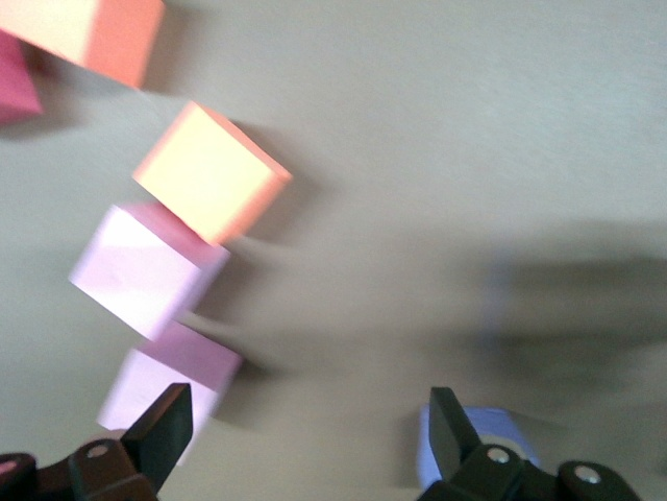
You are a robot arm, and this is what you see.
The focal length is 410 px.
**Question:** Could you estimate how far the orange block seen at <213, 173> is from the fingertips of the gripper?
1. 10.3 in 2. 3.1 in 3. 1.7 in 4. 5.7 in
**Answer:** 4. 5.7 in

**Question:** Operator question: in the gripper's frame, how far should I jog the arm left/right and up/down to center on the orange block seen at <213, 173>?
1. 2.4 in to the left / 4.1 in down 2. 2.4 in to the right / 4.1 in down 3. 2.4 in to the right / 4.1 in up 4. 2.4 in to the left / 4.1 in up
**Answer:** 4. 2.4 in to the left / 4.1 in up

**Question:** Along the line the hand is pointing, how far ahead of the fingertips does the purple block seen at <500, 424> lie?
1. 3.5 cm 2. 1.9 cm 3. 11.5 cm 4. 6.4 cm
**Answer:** 3. 11.5 cm

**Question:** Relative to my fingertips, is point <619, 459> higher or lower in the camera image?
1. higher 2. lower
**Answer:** 2. lower

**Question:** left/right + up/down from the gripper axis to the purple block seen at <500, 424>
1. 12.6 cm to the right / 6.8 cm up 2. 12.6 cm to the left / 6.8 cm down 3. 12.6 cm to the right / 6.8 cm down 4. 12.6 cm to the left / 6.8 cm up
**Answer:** 3. 12.6 cm to the right / 6.8 cm down

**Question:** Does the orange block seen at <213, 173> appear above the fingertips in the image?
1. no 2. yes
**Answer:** 2. yes

